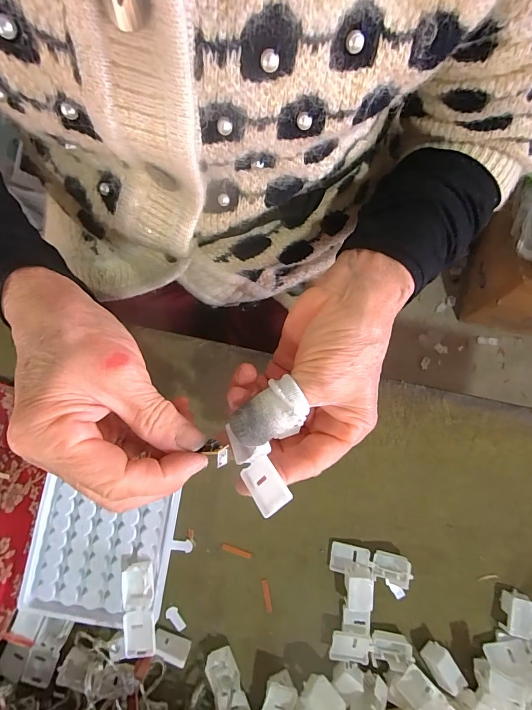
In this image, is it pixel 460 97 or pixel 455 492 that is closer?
pixel 460 97

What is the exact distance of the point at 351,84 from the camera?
0.169 m

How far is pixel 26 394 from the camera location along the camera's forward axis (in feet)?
0.516

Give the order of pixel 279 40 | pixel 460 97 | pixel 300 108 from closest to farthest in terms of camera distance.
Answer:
pixel 279 40 → pixel 300 108 → pixel 460 97

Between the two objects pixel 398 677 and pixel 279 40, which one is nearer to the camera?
pixel 279 40

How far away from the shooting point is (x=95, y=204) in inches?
9.66

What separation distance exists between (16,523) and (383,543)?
26.8 centimetres

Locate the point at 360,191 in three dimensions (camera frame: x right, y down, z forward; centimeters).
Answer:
(8.6, -14.9, 33.1)

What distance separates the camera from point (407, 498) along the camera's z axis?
27.6 cm

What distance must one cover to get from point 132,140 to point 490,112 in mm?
214

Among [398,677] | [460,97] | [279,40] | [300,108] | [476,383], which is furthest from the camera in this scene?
[476,383]

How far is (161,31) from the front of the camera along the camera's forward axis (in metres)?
0.135

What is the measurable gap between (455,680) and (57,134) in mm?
413

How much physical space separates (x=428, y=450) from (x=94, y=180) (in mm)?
308

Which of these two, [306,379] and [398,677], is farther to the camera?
[398,677]

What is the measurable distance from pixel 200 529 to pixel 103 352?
169mm

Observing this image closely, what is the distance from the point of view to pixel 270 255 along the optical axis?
0.311 metres

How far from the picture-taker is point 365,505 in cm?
27.7

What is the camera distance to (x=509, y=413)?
0.285 m

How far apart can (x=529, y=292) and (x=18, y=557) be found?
0.897m

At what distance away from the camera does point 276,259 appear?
315 millimetres

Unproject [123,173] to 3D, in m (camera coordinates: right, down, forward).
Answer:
(-0.088, -0.112, 0.223)

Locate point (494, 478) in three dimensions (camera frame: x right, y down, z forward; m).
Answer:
(0.175, 0.094, 0.277)
